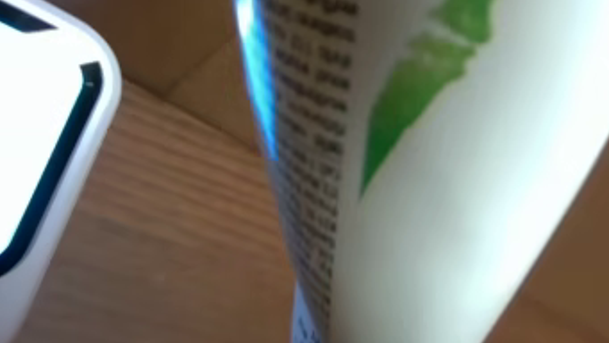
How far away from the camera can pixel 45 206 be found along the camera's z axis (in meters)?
0.200

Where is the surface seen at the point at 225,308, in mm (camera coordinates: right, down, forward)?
(-39, 69, 311)

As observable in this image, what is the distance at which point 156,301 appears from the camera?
0.953 feet

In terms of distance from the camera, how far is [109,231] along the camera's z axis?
28.7 centimetres

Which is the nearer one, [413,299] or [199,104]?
[413,299]

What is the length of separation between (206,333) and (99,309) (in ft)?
0.174

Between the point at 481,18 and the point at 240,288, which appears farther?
the point at 240,288

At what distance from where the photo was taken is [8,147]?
19.4cm

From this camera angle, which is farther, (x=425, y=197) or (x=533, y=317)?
(x=533, y=317)

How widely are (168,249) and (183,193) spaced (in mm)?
31

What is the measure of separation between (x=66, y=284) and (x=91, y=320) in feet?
0.062

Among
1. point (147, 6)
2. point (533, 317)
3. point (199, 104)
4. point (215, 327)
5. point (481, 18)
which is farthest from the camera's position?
point (533, 317)

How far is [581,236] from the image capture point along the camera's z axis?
1.280 ft

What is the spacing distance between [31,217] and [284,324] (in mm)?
168

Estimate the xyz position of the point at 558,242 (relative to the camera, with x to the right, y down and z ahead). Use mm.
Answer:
(183, 51, 400)

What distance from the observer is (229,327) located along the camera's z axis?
0.309 m

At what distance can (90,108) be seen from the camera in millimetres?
207

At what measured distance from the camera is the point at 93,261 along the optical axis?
0.913ft

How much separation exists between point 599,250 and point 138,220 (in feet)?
1.035

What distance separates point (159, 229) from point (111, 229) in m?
0.023

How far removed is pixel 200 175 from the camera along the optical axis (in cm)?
32.8

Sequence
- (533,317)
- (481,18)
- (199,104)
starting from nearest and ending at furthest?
(481,18)
(199,104)
(533,317)

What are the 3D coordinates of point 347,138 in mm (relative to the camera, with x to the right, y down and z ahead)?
(4, -3, 54)
